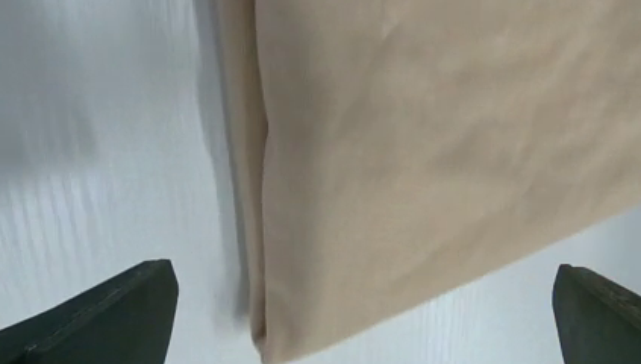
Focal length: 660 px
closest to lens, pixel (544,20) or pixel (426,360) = pixel (544,20)
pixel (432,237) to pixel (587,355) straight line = 0.111 m
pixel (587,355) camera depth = 0.122 m
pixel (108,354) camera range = 0.114 m
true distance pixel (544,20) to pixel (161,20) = 0.143 m
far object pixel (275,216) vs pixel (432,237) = pixel (432,237)
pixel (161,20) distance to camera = 0.171 m
